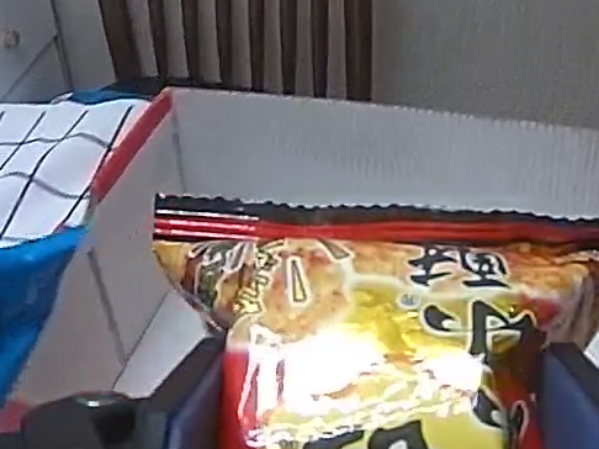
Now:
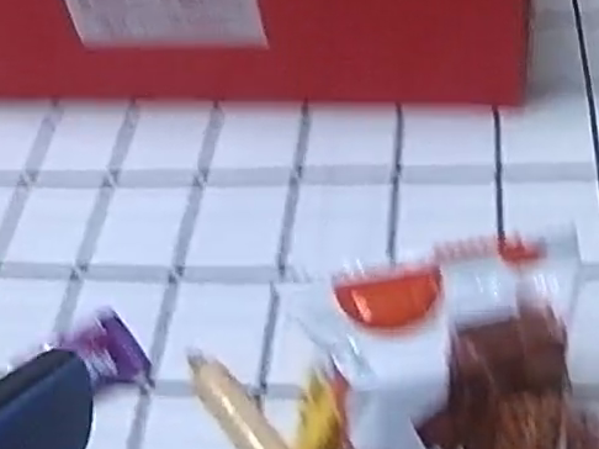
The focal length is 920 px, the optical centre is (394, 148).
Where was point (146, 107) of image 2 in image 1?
out of view
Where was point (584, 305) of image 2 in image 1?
out of view
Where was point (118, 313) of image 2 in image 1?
out of view
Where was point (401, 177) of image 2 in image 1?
out of view
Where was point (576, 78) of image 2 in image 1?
out of view
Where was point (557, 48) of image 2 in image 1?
out of view
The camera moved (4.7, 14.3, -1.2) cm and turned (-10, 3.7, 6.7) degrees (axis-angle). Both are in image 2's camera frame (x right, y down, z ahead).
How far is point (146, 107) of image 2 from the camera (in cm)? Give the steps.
In image 1: out of view, so can't triangulate
Depth ≈ 37.7 cm
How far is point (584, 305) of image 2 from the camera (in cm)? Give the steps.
In image 1: out of view, so can't triangulate
Depth ≈ 29.1 cm
